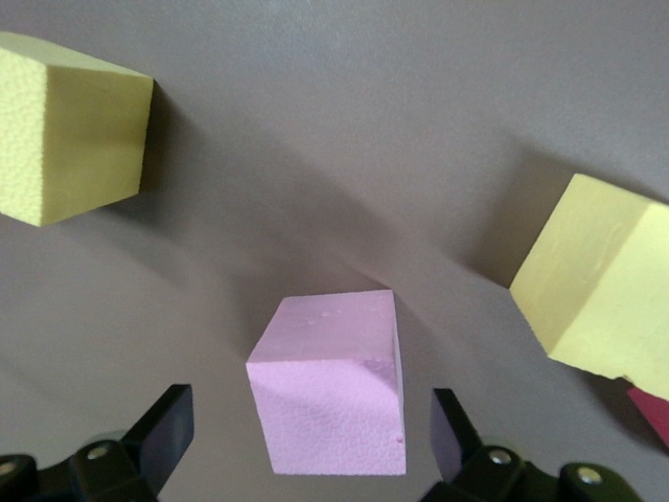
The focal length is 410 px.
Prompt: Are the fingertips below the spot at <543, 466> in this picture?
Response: No.

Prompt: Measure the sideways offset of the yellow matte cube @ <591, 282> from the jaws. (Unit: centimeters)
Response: Right by 10.0 centimeters.

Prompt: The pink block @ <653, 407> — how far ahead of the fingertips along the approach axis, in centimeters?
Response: Approx. 3.2 centimeters.

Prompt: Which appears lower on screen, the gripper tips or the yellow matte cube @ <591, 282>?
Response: The gripper tips.

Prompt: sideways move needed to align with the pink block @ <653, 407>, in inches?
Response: Right by 6.5 inches.

